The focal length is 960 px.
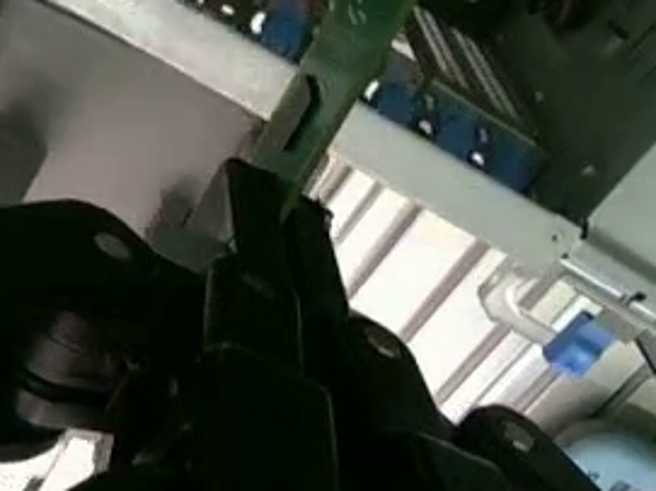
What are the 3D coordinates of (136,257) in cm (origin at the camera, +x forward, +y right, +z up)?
(11.3, -2.3, -0.1)

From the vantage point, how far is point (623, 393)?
1.734ft

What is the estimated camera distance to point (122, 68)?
41.3 centimetres

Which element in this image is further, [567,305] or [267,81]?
[567,305]

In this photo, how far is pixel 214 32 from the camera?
241 millimetres

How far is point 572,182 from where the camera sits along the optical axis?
0.295 m

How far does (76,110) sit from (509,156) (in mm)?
207

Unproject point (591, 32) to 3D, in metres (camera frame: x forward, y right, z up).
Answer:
(0.332, 0.085, 0.070)

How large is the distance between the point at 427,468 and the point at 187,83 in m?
0.340

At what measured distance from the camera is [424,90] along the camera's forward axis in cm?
29.8

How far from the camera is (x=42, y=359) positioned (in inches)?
4.13

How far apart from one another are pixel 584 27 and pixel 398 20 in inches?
7.73

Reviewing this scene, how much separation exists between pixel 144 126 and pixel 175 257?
31.0 cm

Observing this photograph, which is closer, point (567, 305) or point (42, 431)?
point (42, 431)

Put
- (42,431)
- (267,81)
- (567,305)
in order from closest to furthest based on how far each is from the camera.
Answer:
(42,431) < (267,81) < (567,305)

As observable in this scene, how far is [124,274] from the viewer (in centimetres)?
10.8

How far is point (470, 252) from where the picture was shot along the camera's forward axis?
47.7cm

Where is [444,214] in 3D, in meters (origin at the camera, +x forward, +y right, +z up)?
(0.271, 0.031, 0.008)

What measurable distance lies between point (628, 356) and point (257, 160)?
1.275 ft

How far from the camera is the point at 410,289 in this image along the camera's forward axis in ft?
1.595

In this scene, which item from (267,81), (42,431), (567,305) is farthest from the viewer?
(567,305)

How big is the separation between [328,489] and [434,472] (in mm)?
16
